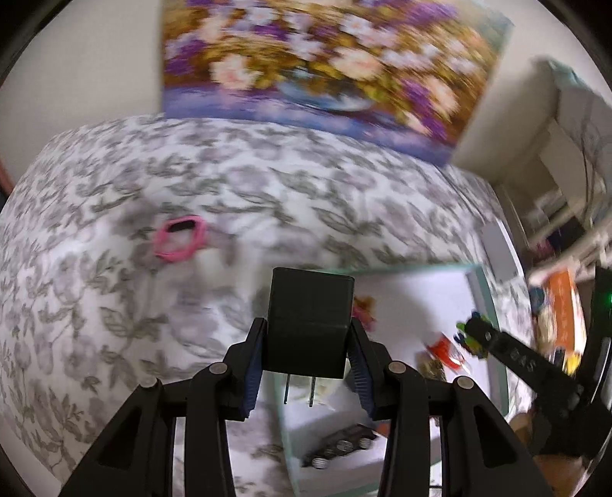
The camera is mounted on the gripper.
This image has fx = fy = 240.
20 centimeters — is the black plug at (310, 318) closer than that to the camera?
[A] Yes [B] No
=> [A]
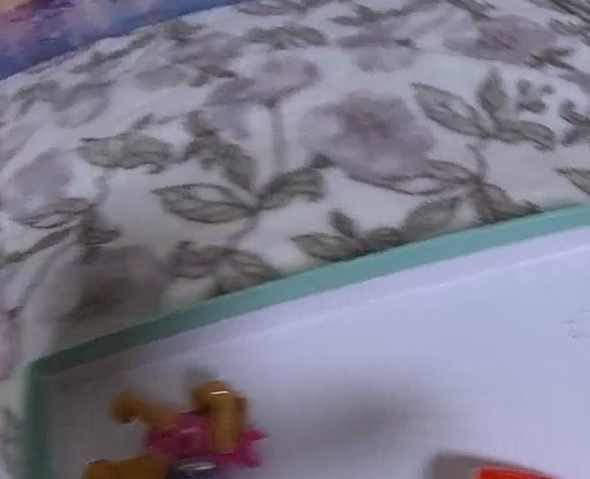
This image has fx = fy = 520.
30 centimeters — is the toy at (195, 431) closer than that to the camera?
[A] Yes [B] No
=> [A]
